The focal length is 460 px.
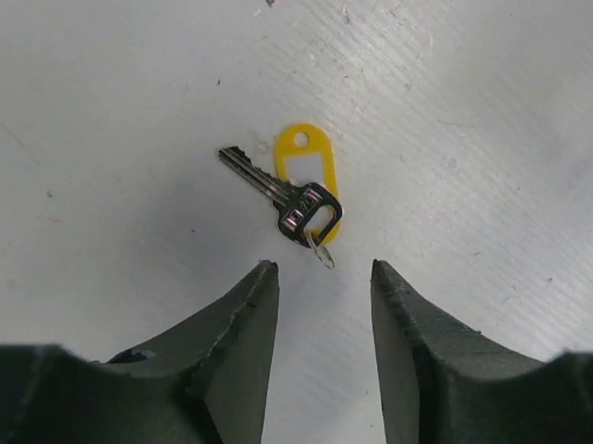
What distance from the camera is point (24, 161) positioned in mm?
177

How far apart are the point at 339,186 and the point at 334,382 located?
85 mm

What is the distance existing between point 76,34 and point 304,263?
0.120m

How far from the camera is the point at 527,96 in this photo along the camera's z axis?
0.177m

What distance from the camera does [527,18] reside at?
0.561 feet

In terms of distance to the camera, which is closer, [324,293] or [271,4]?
[271,4]

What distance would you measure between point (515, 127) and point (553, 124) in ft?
0.054

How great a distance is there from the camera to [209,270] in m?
0.187

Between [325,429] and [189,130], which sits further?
[325,429]

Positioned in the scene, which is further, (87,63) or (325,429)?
(325,429)

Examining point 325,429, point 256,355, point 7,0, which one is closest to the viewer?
point 256,355

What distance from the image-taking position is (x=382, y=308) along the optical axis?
0.118 metres

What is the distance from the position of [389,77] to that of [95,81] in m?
0.110

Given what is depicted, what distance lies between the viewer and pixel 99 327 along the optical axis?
0.190 m

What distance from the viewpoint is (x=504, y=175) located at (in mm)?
183

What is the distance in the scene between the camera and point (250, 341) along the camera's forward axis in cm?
9.7

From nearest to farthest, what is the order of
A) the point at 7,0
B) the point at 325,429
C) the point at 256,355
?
the point at 256,355 < the point at 7,0 < the point at 325,429

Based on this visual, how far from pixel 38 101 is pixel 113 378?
0.162 meters

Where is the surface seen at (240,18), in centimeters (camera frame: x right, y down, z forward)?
(-2.0, -7.5, 16.9)

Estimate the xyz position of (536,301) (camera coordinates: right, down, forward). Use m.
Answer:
(0.104, 0.035, 0.194)

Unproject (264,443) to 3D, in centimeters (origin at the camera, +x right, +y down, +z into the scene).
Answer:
(-1.4, 9.7, 20.2)

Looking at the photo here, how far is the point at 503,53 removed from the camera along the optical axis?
173mm

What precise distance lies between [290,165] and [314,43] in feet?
0.154
